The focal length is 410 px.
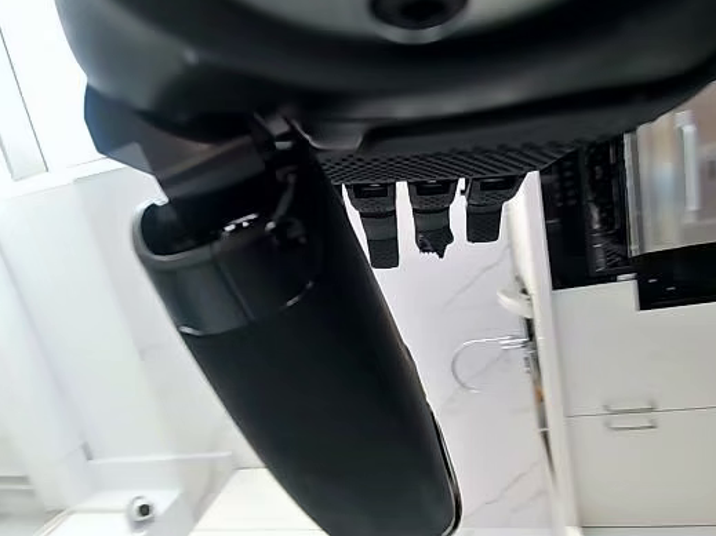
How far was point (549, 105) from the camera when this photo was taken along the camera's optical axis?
5.2cm

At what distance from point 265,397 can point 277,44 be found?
0.161 ft

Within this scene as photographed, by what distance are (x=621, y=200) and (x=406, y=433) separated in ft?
3.583

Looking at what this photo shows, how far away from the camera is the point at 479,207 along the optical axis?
0.161 metres

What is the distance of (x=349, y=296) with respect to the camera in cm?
6.5

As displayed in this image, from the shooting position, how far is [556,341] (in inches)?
43.48

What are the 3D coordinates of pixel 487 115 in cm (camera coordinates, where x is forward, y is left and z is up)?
(5.3, -1.7, 2.0)

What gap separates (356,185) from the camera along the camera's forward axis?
0.119 metres

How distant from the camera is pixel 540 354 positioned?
1.137 m

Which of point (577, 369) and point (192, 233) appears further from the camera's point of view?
point (577, 369)

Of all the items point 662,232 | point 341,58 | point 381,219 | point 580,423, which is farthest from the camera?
point 580,423

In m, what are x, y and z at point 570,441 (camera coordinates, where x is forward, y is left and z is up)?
(1.166, -0.621, -0.507)

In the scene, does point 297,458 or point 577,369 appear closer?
point 297,458

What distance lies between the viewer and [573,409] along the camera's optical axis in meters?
1.143

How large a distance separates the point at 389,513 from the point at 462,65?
79 mm

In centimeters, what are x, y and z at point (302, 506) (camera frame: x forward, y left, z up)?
(8.0, 1.1, -4.7)

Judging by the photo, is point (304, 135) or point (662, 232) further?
point (662, 232)

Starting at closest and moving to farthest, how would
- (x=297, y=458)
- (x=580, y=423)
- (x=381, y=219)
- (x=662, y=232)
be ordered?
(x=297, y=458), (x=381, y=219), (x=662, y=232), (x=580, y=423)

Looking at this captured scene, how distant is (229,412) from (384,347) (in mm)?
28

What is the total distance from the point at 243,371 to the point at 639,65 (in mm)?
65

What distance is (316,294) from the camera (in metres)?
0.061

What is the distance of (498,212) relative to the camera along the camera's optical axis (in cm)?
16.2

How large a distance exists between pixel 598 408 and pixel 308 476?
1310mm
